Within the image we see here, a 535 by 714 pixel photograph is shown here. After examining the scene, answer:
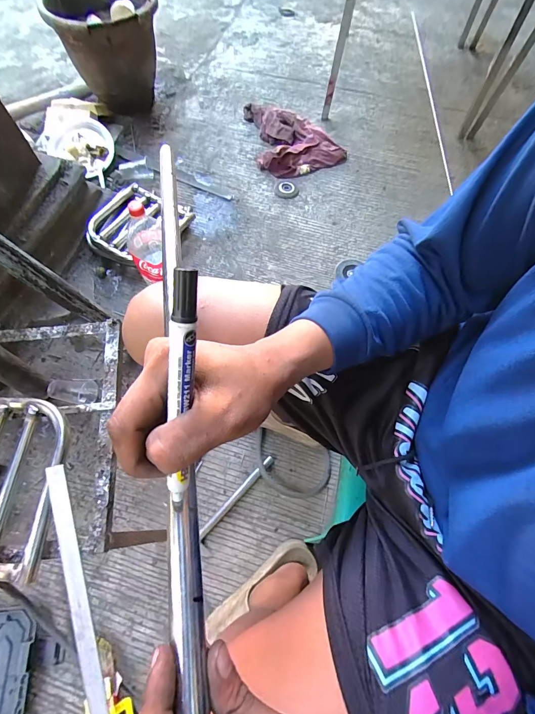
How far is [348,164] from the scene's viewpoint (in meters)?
1.164

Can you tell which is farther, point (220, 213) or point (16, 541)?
point (220, 213)

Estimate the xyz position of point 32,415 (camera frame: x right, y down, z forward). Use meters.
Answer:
(-0.368, 0.090, 0.514)

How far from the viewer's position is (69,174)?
0.915m

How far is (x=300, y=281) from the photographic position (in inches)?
38.67

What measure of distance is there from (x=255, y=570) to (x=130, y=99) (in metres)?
1.546

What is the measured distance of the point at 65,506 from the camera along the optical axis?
1.516 ft

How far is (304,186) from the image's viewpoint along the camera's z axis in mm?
1119

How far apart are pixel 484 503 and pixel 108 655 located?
2.420 feet

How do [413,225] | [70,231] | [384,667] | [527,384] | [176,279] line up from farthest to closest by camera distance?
[70,231] > [413,225] > [384,667] > [527,384] > [176,279]

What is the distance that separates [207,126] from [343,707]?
151.9 cm

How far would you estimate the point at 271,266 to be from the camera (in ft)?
3.275

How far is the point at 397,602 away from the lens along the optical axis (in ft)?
0.988

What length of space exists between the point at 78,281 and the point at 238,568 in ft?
2.731

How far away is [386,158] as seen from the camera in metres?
1.179

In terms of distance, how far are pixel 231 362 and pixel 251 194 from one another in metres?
1.056

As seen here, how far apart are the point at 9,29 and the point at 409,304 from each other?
2.188 m

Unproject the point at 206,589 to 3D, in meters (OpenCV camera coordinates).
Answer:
(-0.127, 0.474, 0.686)

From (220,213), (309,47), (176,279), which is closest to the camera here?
(176,279)

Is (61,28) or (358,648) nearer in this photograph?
(358,648)

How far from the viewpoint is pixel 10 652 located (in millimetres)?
623

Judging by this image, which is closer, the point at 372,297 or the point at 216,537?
the point at 372,297

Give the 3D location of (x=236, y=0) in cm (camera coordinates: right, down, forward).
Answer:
(-14.9, -170.2, 158.8)
